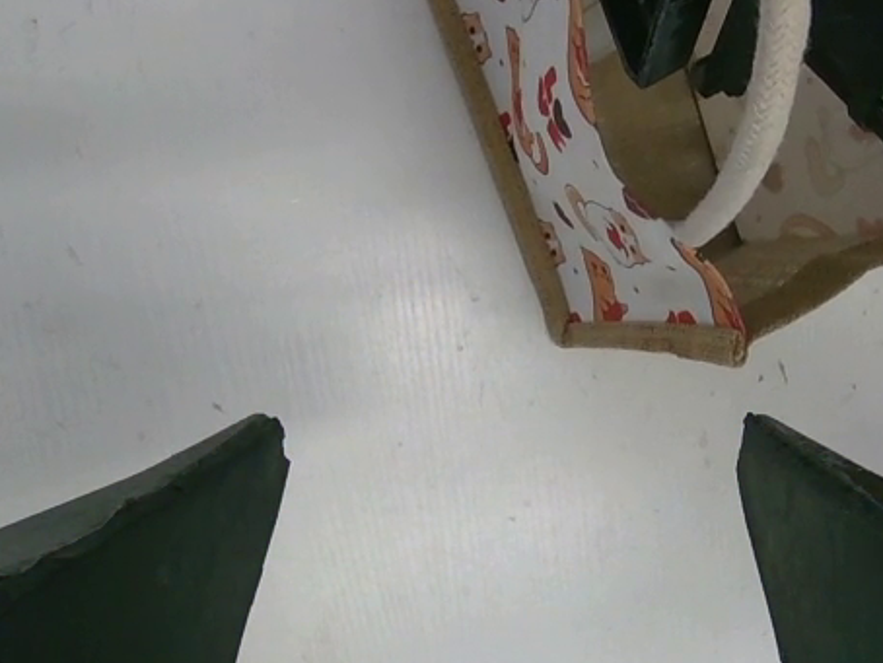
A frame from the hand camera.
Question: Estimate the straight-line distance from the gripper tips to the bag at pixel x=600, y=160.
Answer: 0.134 m.

